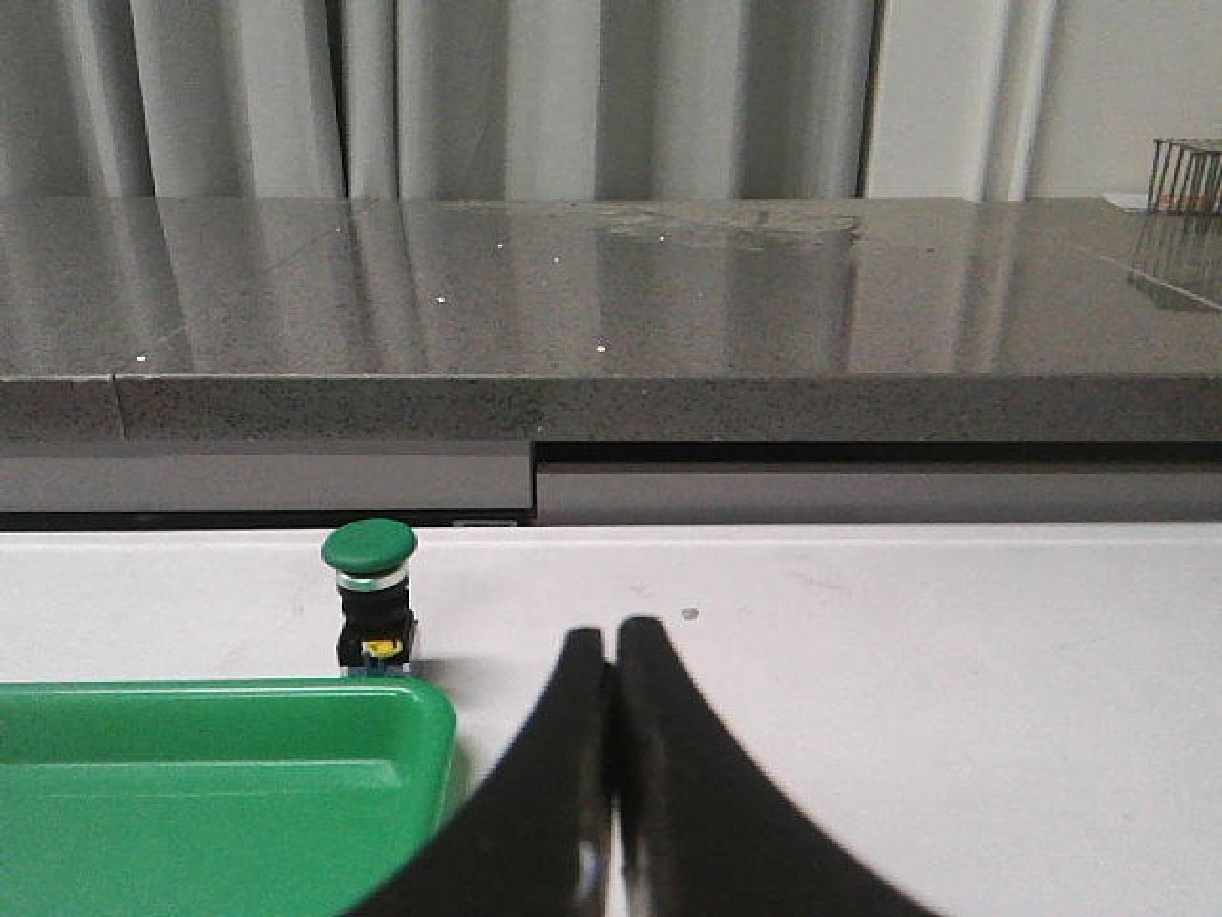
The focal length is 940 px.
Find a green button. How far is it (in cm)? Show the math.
Pixel: (371, 545)
Edges: (324, 558), (415, 535)
Span in pixels = sqrt((415 - 324)^2 + (558 - 535)^2) = 94 px
Actual span ≈ 3.8 cm
Distance = focal length * actual span / span in pixels = 940 * 3.8 / 94 = 38.0 cm
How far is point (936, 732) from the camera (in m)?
0.405
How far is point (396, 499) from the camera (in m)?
0.565
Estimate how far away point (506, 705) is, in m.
0.418
